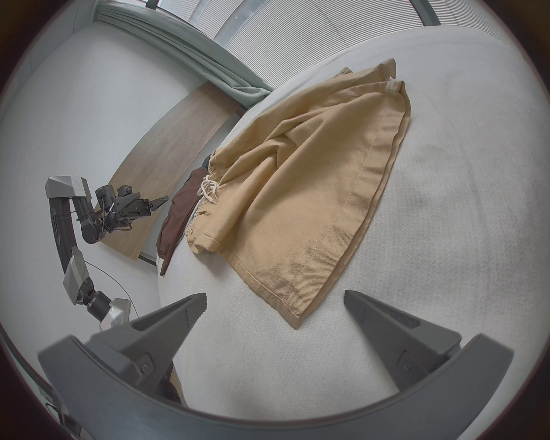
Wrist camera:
| depth order the surface at x=380, y=299 vs the surface at x=298, y=288 - farther | surface at x=298, y=288 |
| spatial distance the surface at x=292, y=247 to the surface at x=298, y=288 (millimetres) | 33 |
| measured depth of the surface at x=292, y=247 (millimetres) | 116 |
| closer: the surface at x=182, y=234 or the surface at x=339, y=143 | surface at x=339, y=143 |
| true distance the surface at x=182, y=234 to the surface at x=339, y=143 (millimetres) | 486 |
| distance between the surface at x=216, y=235 and the surface at x=217, y=294 (millimetres) | 70 |
| depth to the surface at x=217, y=294 (millimetres) | 156 |
| range to the surface at x=216, y=235 (millimetres) | 160 |
